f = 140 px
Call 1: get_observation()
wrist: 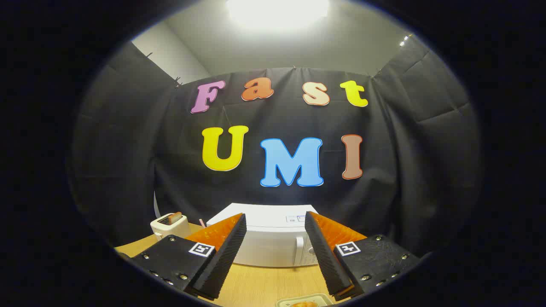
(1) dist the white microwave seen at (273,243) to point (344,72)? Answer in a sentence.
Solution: As the crow flies, the white microwave seen at (273,243) to point (344,72) is 1.372 metres.
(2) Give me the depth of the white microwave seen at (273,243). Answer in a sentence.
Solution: The estimated depth of the white microwave seen at (273,243) from the camera is 0.355 metres.
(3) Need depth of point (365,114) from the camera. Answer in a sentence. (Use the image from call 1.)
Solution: The distance between the lens and point (365,114) is 0.773 metres.
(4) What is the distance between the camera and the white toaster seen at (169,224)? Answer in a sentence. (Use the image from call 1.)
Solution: The white toaster seen at (169,224) sits 0.400 metres from the camera.
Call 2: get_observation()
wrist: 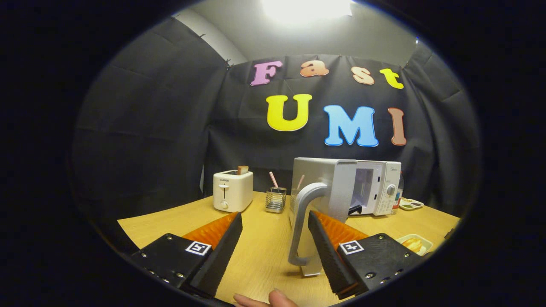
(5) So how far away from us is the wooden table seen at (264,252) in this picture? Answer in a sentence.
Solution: The estimated depth of the wooden table seen at (264,252) from the camera is 0.252 metres.
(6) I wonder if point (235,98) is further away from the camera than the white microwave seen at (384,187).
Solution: Yep
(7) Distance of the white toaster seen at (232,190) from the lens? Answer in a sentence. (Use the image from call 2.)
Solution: Seen from the camera, the white toaster seen at (232,190) lies at a depth of 0.460 metres.
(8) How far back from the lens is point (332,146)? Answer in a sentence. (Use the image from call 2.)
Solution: The estimated depth of point (332,146) from the camera is 0.763 metres.
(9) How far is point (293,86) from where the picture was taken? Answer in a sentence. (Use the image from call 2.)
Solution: The picture puts point (293,86) at a depth of 0.873 metres.
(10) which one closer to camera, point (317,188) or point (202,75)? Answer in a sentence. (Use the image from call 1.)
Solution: When point (317,188) and point (202,75) are compared by distance to the camera, the closer is point (317,188).
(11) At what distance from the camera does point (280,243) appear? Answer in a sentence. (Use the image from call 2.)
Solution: The picture puts point (280,243) at a depth of 0.295 metres.
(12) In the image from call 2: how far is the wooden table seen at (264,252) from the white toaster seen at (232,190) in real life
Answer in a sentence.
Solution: A string stretched from the white toaster seen at (232,190) to the wooden table seen at (264,252) would measure 0.271 metres.
